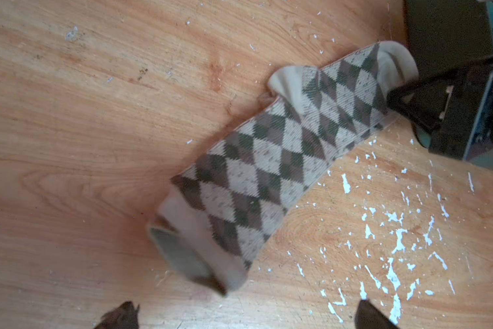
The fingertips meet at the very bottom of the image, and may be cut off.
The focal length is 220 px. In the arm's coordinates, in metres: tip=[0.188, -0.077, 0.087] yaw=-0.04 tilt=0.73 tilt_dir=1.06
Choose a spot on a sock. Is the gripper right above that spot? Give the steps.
Sock: at (230, 200)
Spot straight below the gripper: (201, 278)
Gap right in the picture ≈ 0.021 m
Gap up in the picture ≈ 0.055 m
Picture right, in the arm's axes = (cos(yaw), sin(yaw)) = (cos(-0.04), sin(-0.04)) = (0.999, -0.040)
Picture up, in the arm's axes = (-sin(yaw), cos(yaw)) = (0.040, 0.999)
Move = gap right * picture right + gap up * picture up = 0.021 * (0.999, -0.040) + 0.055 * (0.040, 0.999) = (0.023, 0.054) m
New position = tip + move = (0.188, -0.077) + (0.023, 0.054) = (0.211, -0.023) m
Length of the move = sqrt(0.023^2 + 0.054^2) = 0.059 m
Lined up (within 0.02 m)? 0.059 >= 0.02, so no
